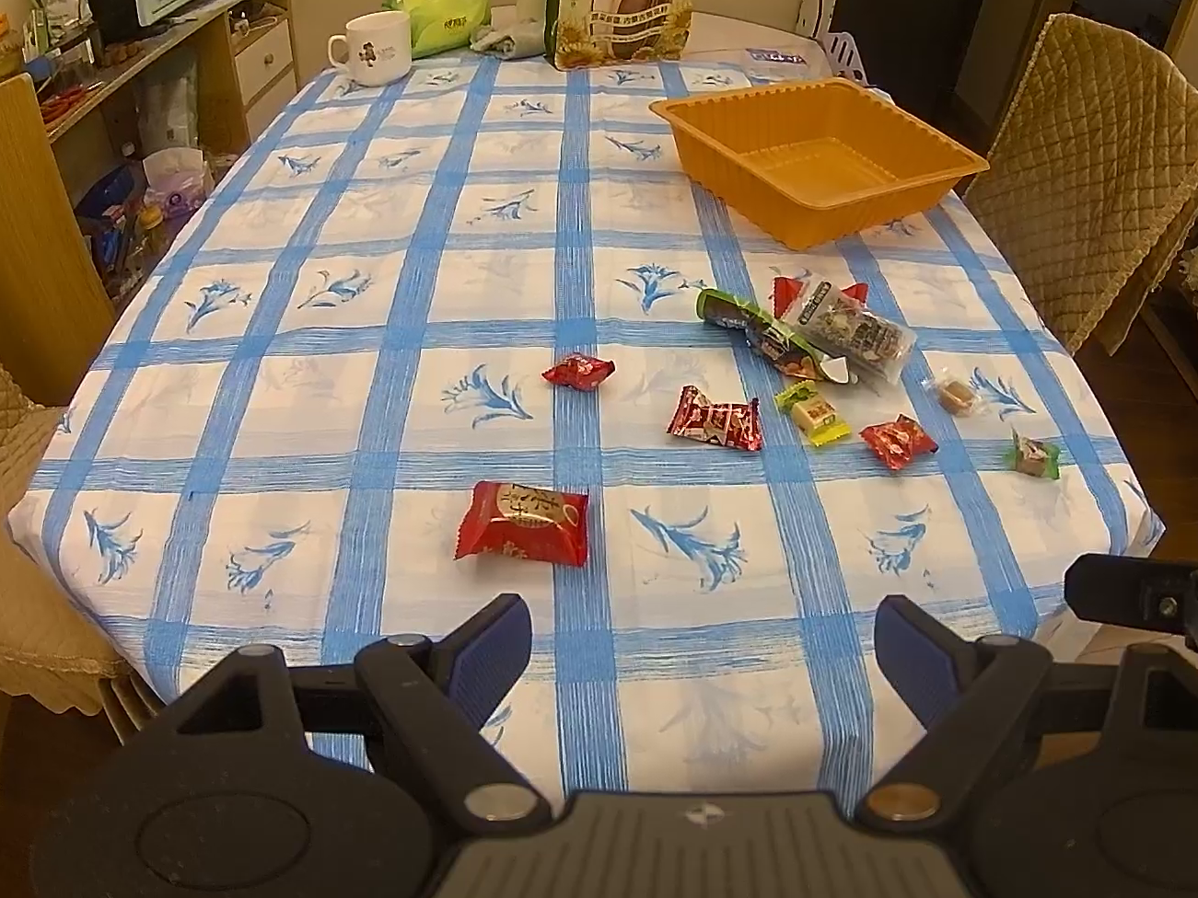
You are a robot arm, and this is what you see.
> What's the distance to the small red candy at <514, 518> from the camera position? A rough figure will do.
~13 inches
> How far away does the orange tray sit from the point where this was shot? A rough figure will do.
~27 inches
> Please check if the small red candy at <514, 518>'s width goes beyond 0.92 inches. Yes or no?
yes
